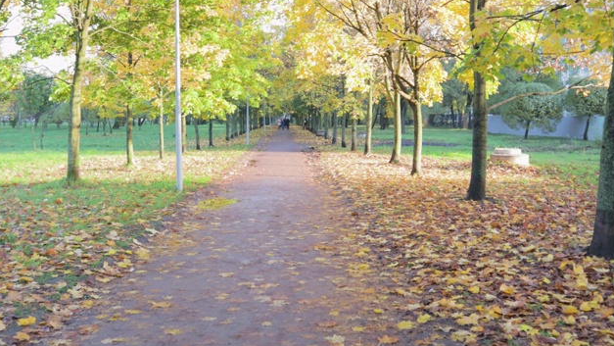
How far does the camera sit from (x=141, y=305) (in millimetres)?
5285

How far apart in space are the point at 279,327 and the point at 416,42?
6445 millimetres

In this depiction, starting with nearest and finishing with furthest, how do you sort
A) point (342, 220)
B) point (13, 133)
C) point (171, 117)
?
1. point (342, 220)
2. point (171, 117)
3. point (13, 133)

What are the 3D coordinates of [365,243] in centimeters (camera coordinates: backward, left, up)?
(-806, -91, -109)

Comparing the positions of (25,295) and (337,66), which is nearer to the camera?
(25,295)

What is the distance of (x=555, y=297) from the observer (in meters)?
4.97

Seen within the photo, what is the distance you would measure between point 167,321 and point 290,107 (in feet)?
179

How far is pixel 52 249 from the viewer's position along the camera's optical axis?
6.94m

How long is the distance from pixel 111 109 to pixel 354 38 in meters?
31.5

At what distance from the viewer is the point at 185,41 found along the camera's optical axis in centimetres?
1898

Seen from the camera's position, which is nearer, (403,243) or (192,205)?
(403,243)

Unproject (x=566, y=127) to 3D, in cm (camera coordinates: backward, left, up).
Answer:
(-4485, -2226, 386)

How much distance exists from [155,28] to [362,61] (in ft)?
23.3

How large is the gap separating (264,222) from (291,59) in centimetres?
2770

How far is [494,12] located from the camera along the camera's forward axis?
7.59 metres

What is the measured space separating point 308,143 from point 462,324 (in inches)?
1321

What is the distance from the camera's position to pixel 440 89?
60.8 feet

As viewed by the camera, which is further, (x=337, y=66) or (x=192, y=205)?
(x=337, y=66)

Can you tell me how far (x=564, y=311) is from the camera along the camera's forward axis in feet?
15.1

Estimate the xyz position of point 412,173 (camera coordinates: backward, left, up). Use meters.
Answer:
(-16.42, -3.33, -0.03)

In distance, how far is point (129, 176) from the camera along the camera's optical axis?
1635cm

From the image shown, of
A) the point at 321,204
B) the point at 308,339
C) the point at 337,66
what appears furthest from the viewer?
the point at 337,66

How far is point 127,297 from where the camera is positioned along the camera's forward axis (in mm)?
5557
